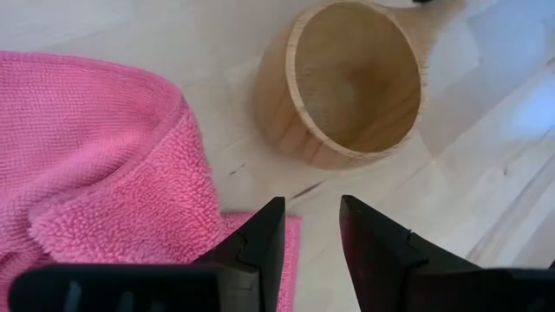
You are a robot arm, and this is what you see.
Q1. Tell me the sideways offset of the pink cloth at <96, 165> relative to the end effector. I need it in cm. No need to be exact.
A1. 10 cm to the left

Q2. Suppose you drive the end effector forward by 6.2 cm. Would you still come up short of the pink cloth at <96, 165>?
A2. No

